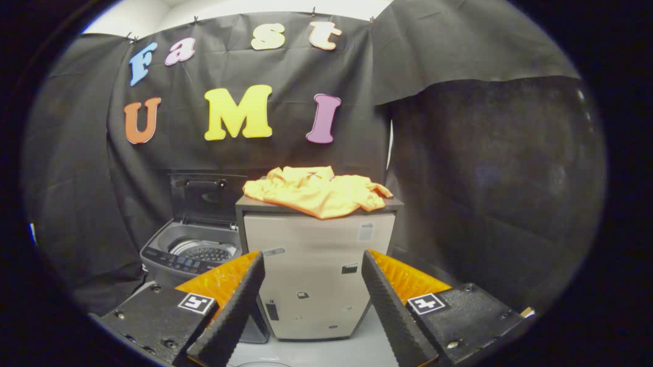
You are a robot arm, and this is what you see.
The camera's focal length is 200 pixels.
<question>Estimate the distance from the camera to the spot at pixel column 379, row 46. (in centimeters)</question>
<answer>77.2 cm</answer>
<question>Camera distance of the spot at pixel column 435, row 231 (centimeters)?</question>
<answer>71.0 cm</answer>
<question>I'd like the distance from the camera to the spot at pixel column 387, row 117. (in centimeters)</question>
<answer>92.4 cm</answer>
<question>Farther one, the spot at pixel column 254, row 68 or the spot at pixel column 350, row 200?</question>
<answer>the spot at pixel column 254, row 68</answer>
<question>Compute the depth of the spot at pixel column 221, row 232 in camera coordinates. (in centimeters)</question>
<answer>65.1 cm</answer>
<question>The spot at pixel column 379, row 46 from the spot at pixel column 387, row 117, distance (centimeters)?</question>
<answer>47.5 cm</answer>
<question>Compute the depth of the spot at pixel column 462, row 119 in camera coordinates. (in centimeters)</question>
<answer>52.4 cm</answer>
